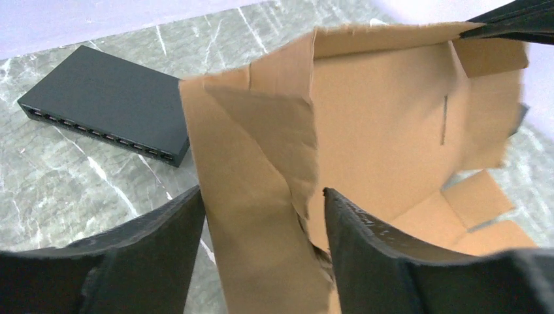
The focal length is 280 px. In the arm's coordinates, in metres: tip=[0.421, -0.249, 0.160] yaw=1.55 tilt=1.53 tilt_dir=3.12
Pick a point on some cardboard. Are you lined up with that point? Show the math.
Cardboard: at (372, 109)
Going straight down, the gripper lands at: (264, 191)
Offset right in the picture ≈ 0.095 m
Offset up in the picture ≈ 0.107 m
Picture right, in the arm's axes = (cos(yaw), sin(yaw)) = (cos(1.55), sin(1.55)) = (0.021, 1.000)
Picture up, in the arm's axes = (-sin(yaw), cos(yaw)) = (-1.000, 0.021)
Move = offset right × picture right + offset up × picture up = 0.095 × (0.021, 1.000) + 0.107 × (-1.000, 0.021) = (-0.105, 0.097) m
New position = tip + move = (0.421, -0.249) + (-0.105, 0.097) = (0.316, -0.152) m
Distance to move = √((-0.105)² + 0.097²) = 0.143 m
Lined up (within 0.02 m)? 0.143 ≥ 0.02, so no
